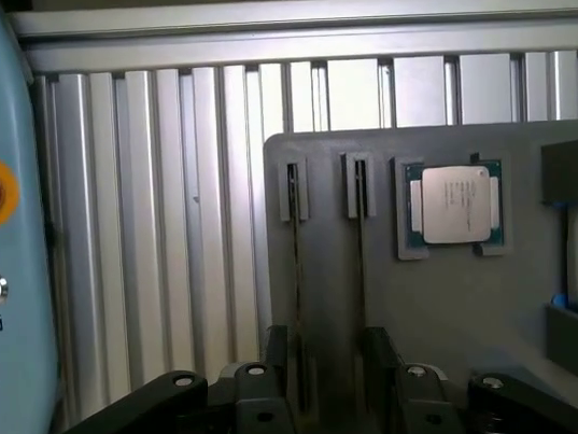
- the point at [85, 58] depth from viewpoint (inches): 10.0
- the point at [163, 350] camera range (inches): 10.2
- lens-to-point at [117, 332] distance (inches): 10.2
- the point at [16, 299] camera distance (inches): 8.6
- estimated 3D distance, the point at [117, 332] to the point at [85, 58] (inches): 6.6
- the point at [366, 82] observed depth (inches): 9.9
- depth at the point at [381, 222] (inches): 9.6
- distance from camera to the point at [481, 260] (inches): 9.7
